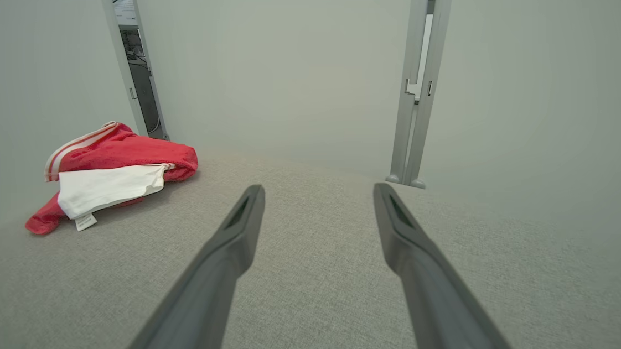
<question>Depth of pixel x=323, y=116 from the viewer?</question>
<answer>~81.6 cm</answer>
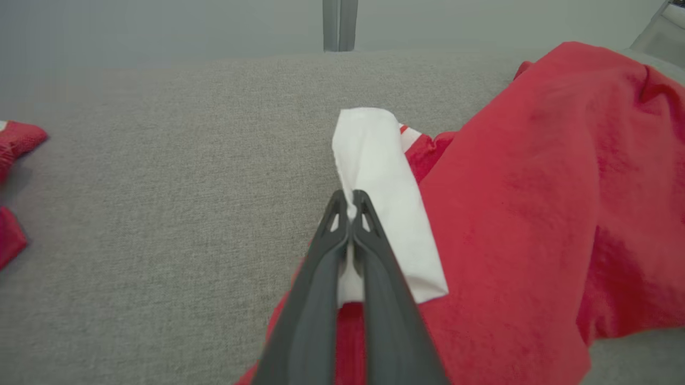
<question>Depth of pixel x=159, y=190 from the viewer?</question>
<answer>~17.4 cm</answer>
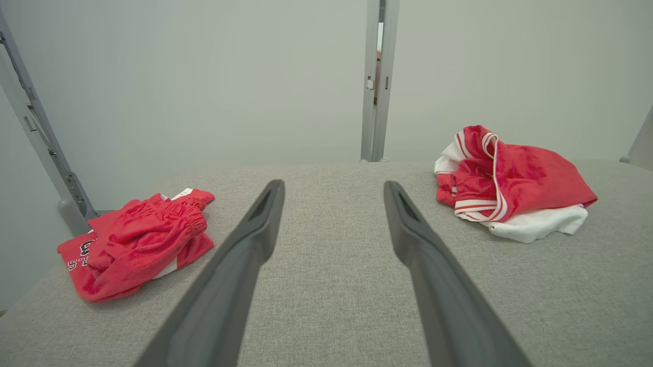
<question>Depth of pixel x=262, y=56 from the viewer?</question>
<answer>~68.8 cm</answer>
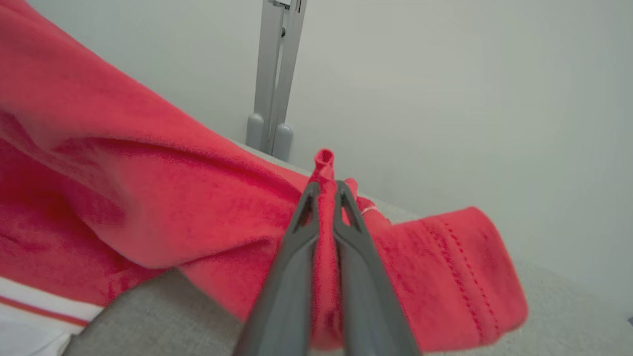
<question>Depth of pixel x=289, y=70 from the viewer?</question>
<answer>~57.1 cm</answer>
